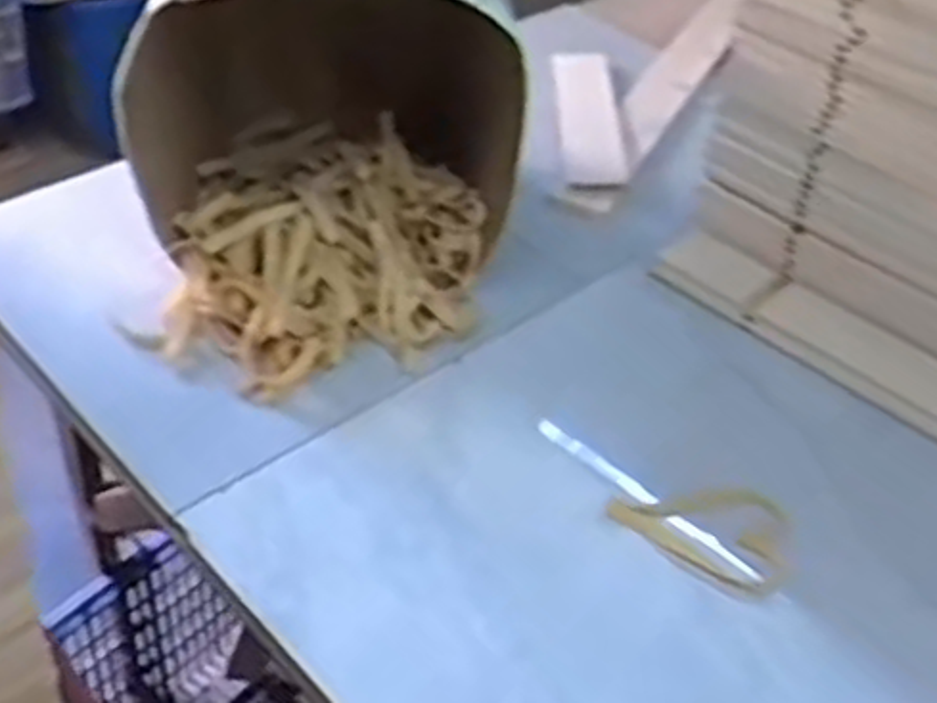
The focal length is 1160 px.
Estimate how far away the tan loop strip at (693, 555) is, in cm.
75.8
